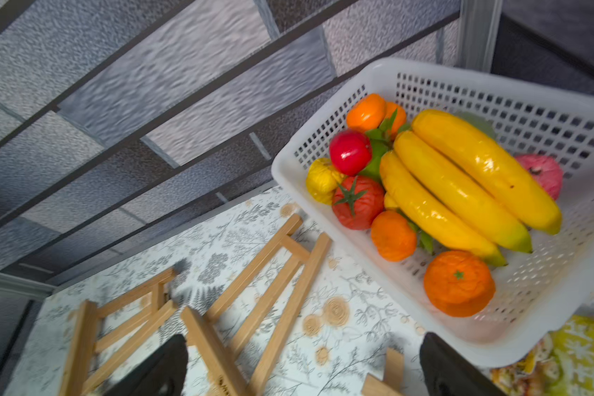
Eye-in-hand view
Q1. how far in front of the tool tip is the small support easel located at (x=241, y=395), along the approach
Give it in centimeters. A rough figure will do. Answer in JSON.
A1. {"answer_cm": 10}

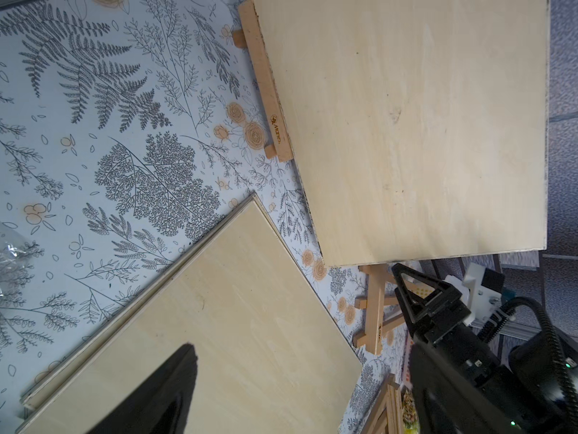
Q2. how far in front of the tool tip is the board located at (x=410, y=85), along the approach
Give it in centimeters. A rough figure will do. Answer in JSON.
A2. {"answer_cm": 26}

